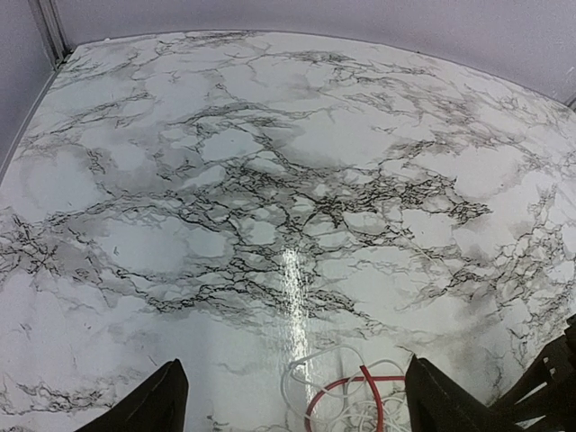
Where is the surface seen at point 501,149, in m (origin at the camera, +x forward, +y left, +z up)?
(0.355, -0.295, 0.103)

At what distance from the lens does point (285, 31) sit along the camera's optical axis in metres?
0.41

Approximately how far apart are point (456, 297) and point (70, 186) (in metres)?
0.37

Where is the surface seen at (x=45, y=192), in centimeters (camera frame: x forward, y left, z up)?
(22.9, 24.4, 2.9)

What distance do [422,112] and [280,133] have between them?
0.649 ft

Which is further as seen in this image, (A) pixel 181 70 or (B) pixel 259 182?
(A) pixel 181 70

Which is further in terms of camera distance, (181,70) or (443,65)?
(443,65)

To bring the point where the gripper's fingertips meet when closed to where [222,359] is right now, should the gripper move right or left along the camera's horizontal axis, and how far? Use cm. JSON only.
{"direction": "left", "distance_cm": 5.0}

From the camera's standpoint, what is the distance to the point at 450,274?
0.817 ft

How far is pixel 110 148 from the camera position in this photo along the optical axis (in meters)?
0.26

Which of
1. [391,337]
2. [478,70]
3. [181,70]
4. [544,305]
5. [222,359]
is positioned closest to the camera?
[222,359]

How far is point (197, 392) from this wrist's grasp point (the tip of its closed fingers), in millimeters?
126

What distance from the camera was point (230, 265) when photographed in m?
0.23

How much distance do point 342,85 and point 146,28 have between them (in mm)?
334

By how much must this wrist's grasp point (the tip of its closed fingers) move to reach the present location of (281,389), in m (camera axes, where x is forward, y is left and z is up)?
(0.096, 0.010, -0.062)

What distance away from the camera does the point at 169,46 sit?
1.171 feet

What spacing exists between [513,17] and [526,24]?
0.132 feet

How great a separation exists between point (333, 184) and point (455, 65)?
407mm

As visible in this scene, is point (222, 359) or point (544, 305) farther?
point (544, 305)

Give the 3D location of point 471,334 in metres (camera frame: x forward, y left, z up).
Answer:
(0.224, -0.156, -0.099)

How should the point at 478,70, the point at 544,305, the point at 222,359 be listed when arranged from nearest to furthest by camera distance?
the point at 222,359 < the point at 544,305 < the point at 478,70

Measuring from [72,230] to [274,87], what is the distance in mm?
264

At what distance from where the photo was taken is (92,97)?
29.4 centimetres

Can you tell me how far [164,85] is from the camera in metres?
0.31

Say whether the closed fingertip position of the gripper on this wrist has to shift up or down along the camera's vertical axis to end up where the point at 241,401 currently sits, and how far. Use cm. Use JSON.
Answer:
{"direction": "down", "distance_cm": 6.9}

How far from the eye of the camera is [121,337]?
187 mm

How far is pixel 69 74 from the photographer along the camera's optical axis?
313 mm
